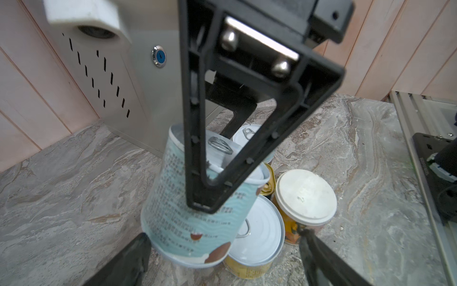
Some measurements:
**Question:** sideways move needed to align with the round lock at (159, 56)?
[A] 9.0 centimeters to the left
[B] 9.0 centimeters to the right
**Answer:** [A]

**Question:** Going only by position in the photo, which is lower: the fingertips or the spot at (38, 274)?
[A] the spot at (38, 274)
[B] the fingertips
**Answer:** [A]

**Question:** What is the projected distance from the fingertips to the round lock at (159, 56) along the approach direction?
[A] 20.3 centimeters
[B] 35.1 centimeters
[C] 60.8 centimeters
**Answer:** [A]

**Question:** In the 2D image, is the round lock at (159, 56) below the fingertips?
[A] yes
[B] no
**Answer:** [B]

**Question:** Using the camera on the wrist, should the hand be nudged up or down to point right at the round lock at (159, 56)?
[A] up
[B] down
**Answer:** [A]

